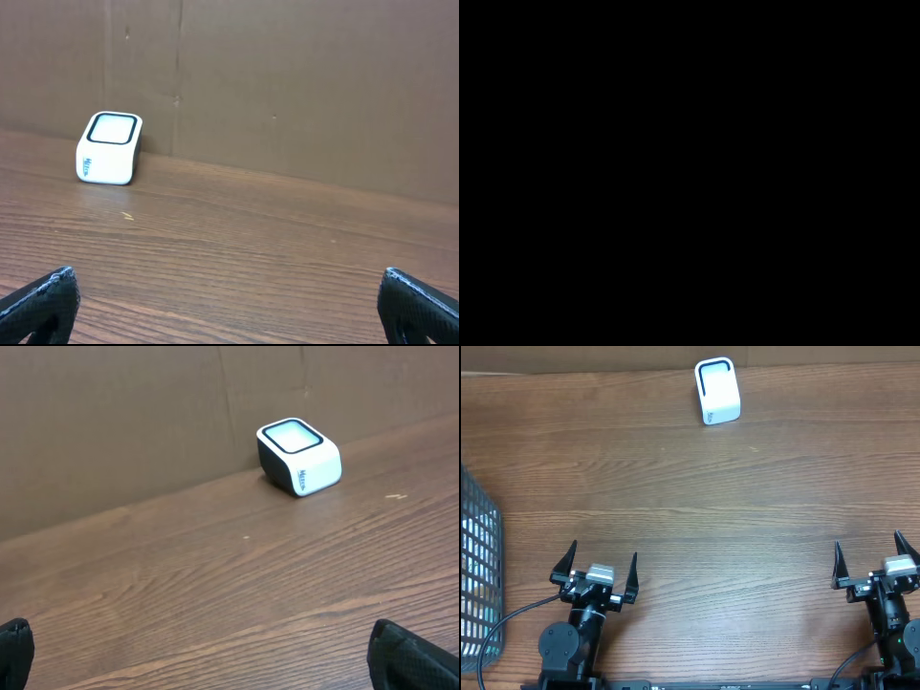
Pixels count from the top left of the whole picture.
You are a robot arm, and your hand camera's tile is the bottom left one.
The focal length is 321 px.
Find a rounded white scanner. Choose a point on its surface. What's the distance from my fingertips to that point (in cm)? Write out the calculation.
Where the fingertips would meet: at (192, 637), depth ≈ 9.5 cm
Rounded white scanner: at (301, 457), depth ≈ 47.4 cm
Forward = object depth − fingertip depth = 47.4 − 9.5 = 37.9 cm
Right of the fingertips ≈ 15.7 cm
Down from the fingertips ≈ -13.2 cm
Total distance = √(forward² + right² + down²) = √(37.9² + 15.7² + (-13.2)²) = 43.1 cm
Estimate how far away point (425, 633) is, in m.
0.257
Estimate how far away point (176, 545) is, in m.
0.459
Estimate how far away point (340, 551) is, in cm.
36.7
